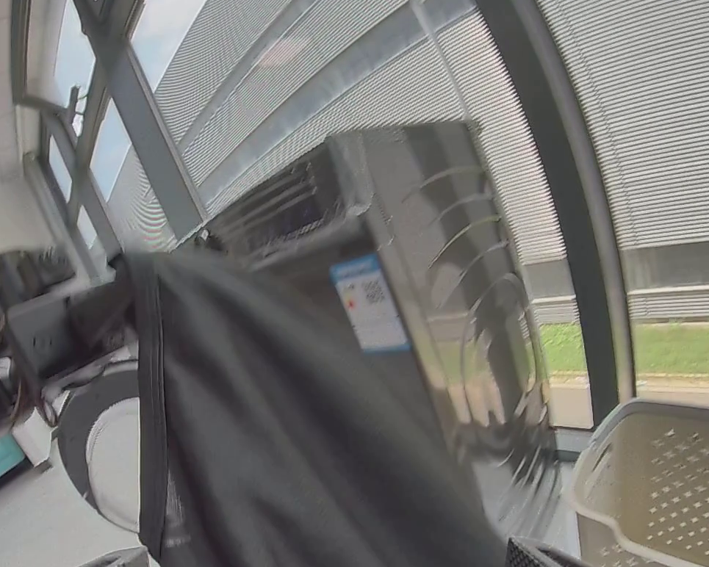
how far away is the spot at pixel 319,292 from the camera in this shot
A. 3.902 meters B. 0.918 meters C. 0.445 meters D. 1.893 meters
C
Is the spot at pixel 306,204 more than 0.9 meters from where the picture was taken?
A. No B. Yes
A
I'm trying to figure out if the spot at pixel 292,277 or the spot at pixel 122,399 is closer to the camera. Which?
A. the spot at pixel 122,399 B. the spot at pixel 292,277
B
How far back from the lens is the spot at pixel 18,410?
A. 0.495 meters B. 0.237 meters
B
